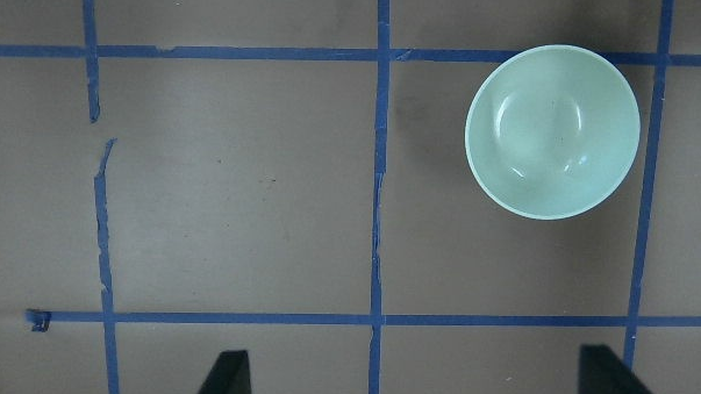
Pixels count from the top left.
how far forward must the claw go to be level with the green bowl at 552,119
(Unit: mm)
313 millimeters
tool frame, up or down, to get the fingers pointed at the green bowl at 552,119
Up
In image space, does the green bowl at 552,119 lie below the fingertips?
No
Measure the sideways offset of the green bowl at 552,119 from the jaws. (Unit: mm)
Right 143 millimeters
